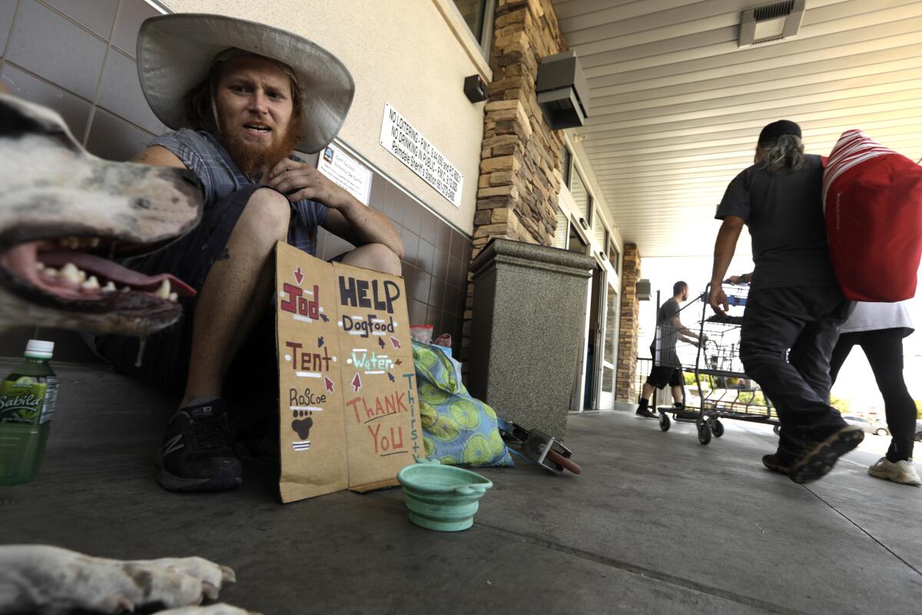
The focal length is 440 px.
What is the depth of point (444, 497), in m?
0.954
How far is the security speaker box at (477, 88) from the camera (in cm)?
324.4
